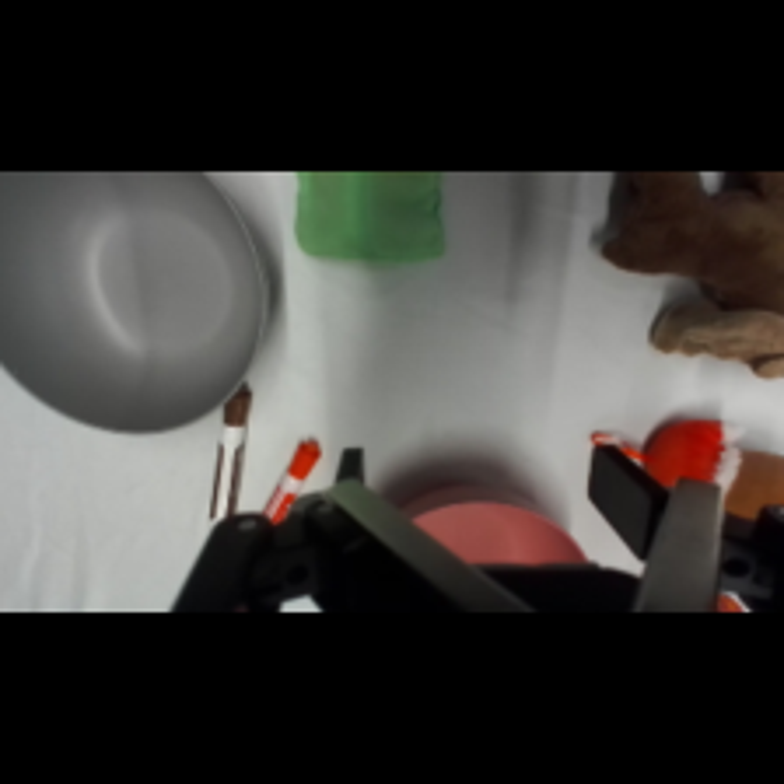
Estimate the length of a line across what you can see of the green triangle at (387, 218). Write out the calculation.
True size ~ 9.2 cm
Edge pixels: (295, 218), (439, 218)
Size in the image = 439 - 295 = 144 px
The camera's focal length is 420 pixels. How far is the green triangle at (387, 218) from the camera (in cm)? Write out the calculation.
Depth = focal length * true size / size in the image = 420 * 9.2 / 144 = 26.8 cm
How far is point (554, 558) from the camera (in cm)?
33.3
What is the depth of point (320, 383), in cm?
32.0
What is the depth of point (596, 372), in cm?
31.6
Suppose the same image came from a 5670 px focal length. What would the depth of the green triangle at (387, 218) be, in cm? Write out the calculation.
Depth = focal length * true size / size in the image = 5670 * 9.2 / 144 = 362.2 cm
